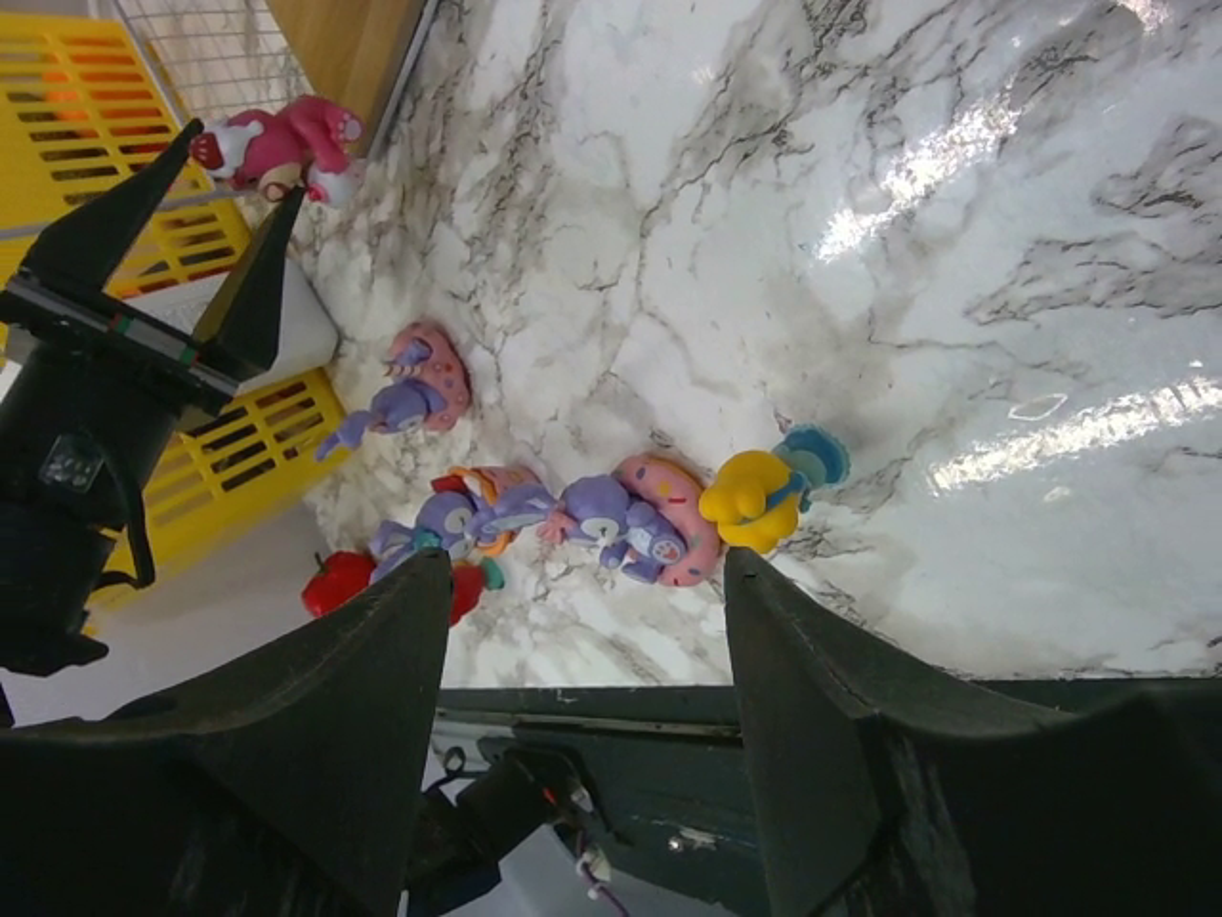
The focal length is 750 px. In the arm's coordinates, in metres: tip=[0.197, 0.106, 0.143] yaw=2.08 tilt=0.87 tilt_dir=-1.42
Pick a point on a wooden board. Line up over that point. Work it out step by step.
Wooden board: at (350, 46)
Where the gripper would land: (921, 359)
Error right in the picture: about -0.294 m
Error up in the picture: about 0.064 m
Picture right, in the arm's axes = (cos(yaw), sin(yaw)) = (cos(2.08), sin(2.08)) = (-0.487, 0.873)
Picture up, in the arm's axes = (-sin(yaw), cos(yaw)) = (-0.873, -0.487)
Move = error right * picture right + error up * picture up = -0.294 * (-0.487, 0.873) + 0.064 * (-0.873, -0.487) = (0.087, -0.288) m
New position = tip + move = (0.197, 0.106) + (0.087, -0.288) = (0.284, -0.182) m
Length of the move = sqrt(0.087^2 + (-0.288)^2) = 0.301 m
Lined up to begin with (within 0.02 m)? 0.301 >= 0.02, so no
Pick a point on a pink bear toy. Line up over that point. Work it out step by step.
Pink bear toy: at (291, 148)
Where the gripper would land: (921, 359)
Error right in the picture: about -0.236 m
Error up in the picture: about 0.035 m
Picture right, in the arm's axes = (cos(yaw), sin(yaw)) = (cos(2.08), sin(2.08)) = (-0.487, 0.873)
Picture up, in the arm's axes = (-sin(yaw), cos(yaw)) = (-0.873, -0.487)
Move = error right * picture right + error up * picture up = -0.236 * (-0.487, 0.873) + 0.035 * (-0.873, -0.487) = (0.084, -0.223) m
New position = tip + move = (0.197, 0.106) + (0.084, -0.223) = (0.281, -0.117) m
Length of the move = sqrt(0.084^2 + (-0.223)^2) = 0.238 m
Lined up to begin with (within 0.02 m)? 0.238 >= 0.02, so no
